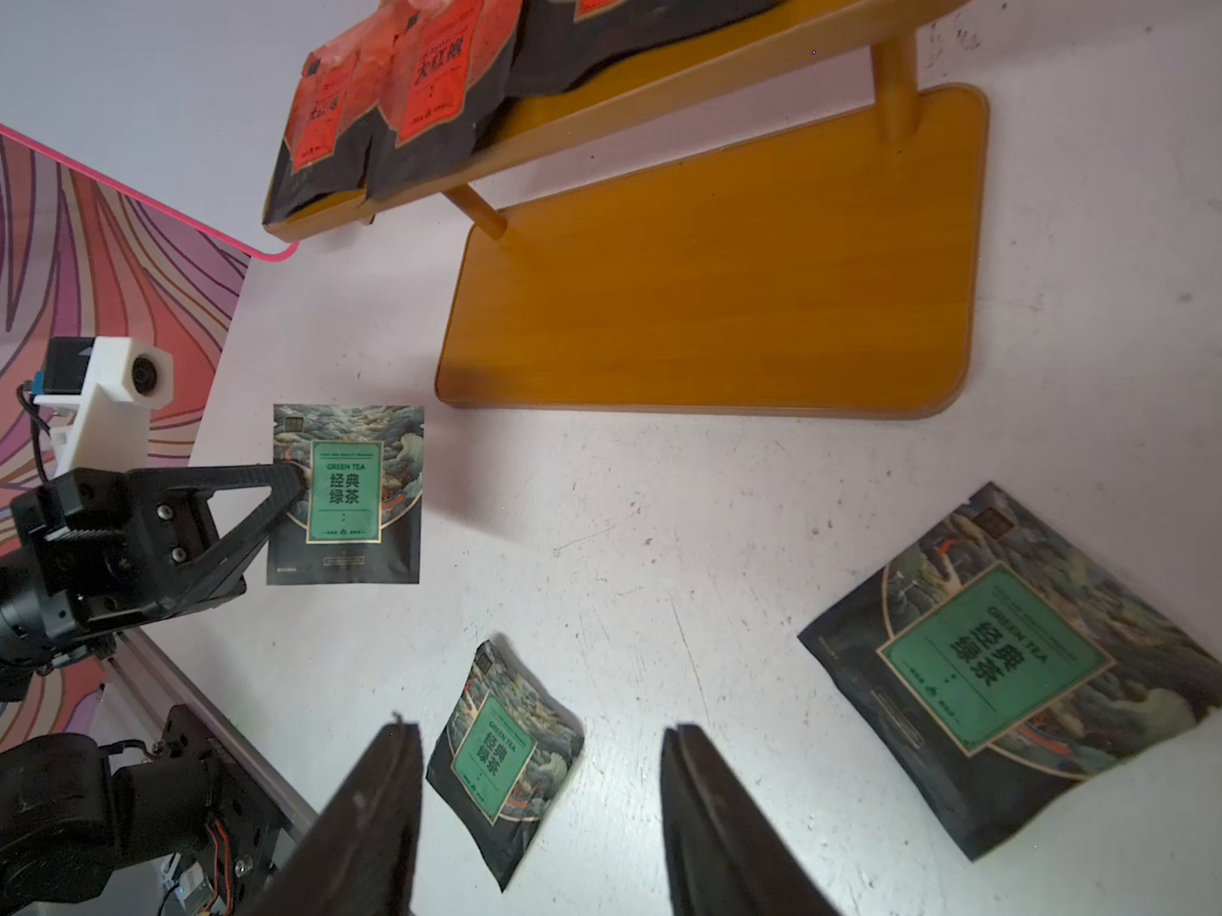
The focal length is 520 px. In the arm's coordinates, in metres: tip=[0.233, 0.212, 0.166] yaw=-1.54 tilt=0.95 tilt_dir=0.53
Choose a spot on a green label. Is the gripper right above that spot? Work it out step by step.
Green label: at (992, 655)
Where the gripper would land: (756, 702)
Offset right in the picture ≈ 0.081 m
Offset up in the picture ≈ 0.018 m
Picture right, in the arm's axes = (cos(yaw), sin(yaw)) = (cos(-1.54), sin(-1.54)) = (0.031, -1.000)
Picture up, in the arm's axes = (-sin(yaw), cos(yaw)) = (1.000, 0.031)
Move = offset right × picture right + offset up × picture up = 0.081 × (0.031, -1.000) + 0.018 × (1.000, 0.031) = (0.021, -0.080) m
Target = tip + move = (0.233, 0.212) + (0.021, -0.080) = (0.254, 0.132) m
Distance to move = √(0.021² + (-0.080)²) = 0.083 m
Lined up (within 0.02 m)? 0.083 ≥ 0.02, so no
